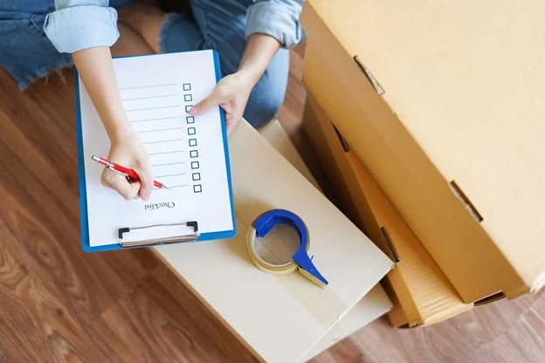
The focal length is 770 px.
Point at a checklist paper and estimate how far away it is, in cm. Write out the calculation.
Position in the image: (166, 150)
Edges: (150, 236), (171, 54)
Size in the image = sqrt((171 - 150)^2 + (236 - 54)^2) = 183 px
Physical size ≈ 28.1 cm
Depth = focal length * physical size / size in the image = 770 * 28.1 / 183 = 118.2 cm
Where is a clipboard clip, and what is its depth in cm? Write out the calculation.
Position in the image: (159, 240)
Edges: (118, 238), (198, 231)
Size in the image = sqrt((198 - 118)^2 + (238 - 231)^2) = 80 px
Physical size ≈ 12.0 cm
Depth = focal length * physical size / size in the image = 770 * 12.0 / 80 = 115.5 cm
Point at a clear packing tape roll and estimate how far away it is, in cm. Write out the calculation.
Position in the image: (299, 254)
Edges: (258, 217), (323, 287)
Size in the image = sqrt((323 - 258)^2 + (287 - 217)^2) = 96 px
Physical size ≈ 14.9 cm
Depth = focal length * physical size / size in the image = 770 * 14.9 / 96 = 119.5 cm
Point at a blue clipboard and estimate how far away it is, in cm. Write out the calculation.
Position in the image: (83, 177)
Edges: (79, 193), (228, 156)
Size in the image = sqrt((228 - 79)^2 + (193 - 156)^2) = 154 px
Physical size ≈ 23.0 cm
Depth = focal length * physical size / size in the image = 770 * 23.0 / 154 = 115.0 cm
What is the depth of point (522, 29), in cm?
100.9
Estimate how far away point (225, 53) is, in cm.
145.6
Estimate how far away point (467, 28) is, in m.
1.015
